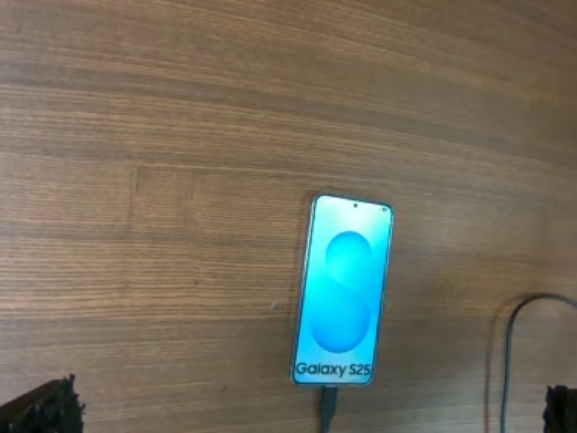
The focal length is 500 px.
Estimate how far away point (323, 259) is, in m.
0.382
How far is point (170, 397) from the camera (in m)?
0.345
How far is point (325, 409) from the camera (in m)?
0.391
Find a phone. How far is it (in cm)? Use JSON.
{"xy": [349, 228], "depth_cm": 38.9}
